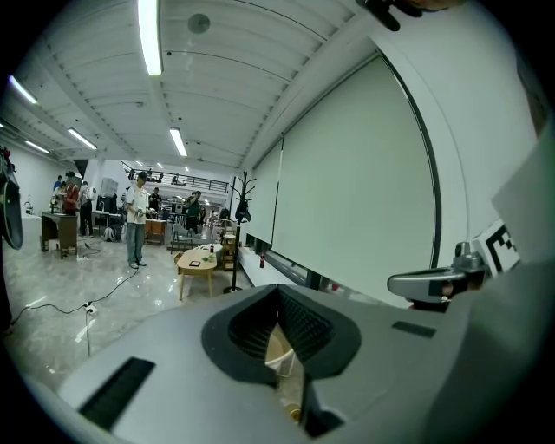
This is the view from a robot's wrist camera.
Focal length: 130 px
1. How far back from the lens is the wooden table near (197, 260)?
About 1.545 m.
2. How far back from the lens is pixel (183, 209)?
About 4.942 m.
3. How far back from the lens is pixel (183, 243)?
About 3.196 m.
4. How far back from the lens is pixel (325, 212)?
About 1.063 m.
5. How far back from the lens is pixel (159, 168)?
About 4.083 m.
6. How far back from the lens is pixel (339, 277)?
About 0.847 m.
